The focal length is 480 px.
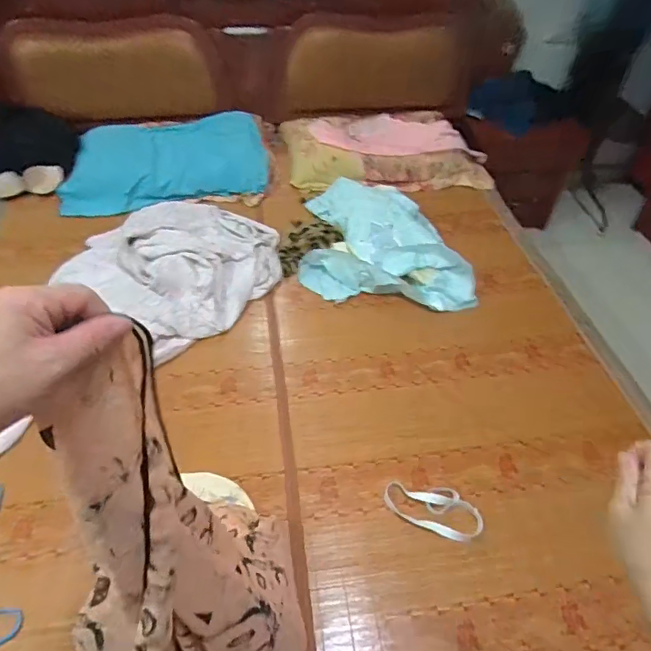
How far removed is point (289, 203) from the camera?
65.13 inches

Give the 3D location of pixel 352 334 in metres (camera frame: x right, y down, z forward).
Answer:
(0.072, 0.024, 1.311)

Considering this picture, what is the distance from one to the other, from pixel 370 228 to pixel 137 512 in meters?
1.131

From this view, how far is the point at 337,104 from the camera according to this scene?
230.1 cm

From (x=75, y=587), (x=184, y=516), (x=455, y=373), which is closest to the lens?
(x=184, y=516)

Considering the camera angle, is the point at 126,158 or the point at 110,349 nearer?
the point at 110,349

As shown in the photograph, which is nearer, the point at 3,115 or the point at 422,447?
the point at 422,447

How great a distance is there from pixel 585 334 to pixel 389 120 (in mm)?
1091

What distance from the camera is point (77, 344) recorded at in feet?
0.991

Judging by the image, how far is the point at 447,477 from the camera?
41.52 inches

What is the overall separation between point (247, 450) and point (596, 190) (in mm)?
2310

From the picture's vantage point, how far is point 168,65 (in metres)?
1.924

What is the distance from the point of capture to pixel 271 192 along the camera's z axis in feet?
5.604

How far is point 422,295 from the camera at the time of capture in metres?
1.379

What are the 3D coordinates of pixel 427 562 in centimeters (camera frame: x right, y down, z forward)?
(19.3, 44.9, 91.4)

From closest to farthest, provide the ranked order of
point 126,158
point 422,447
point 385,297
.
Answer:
point 422,447, point 385,297, point 126,158

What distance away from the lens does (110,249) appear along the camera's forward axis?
1366mm

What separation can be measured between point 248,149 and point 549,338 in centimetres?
120.0

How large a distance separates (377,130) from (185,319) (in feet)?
3.526

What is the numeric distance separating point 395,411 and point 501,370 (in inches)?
11.99

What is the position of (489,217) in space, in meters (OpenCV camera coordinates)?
(0.561, -0.369, 1.653)

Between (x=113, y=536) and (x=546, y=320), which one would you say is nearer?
(x=113, y=536)

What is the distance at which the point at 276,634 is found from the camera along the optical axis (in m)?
0.652
